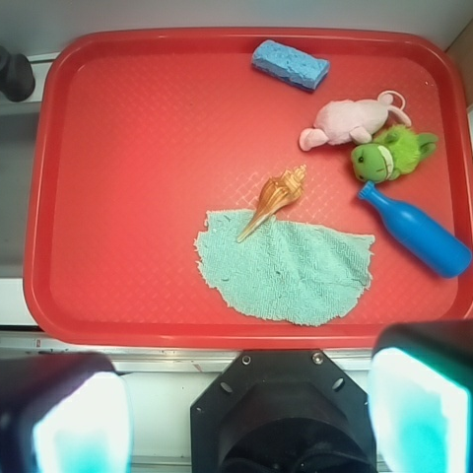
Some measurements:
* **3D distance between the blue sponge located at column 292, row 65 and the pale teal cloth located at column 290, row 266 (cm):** 18.7
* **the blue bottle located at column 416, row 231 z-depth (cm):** 27.3
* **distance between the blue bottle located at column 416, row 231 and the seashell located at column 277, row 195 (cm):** 12.2
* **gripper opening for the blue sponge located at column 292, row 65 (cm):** 3.3
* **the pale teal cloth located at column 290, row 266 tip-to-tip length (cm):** 15.8
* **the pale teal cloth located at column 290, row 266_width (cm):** 8.9
